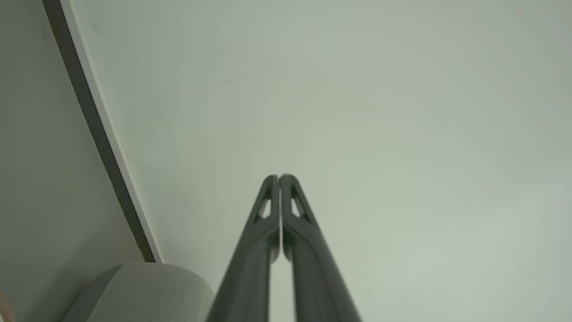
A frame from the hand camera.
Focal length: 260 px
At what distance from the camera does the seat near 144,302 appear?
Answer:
0.581 m
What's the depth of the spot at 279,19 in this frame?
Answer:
0.547 m
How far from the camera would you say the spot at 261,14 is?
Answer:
0.541 m
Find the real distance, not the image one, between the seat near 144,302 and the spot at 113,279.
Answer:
0.125 m
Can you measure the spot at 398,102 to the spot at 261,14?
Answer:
0.373 m
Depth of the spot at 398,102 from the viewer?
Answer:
0.642 m
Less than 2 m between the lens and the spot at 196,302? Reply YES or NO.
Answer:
YES
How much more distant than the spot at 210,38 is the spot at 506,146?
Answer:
0.133 m
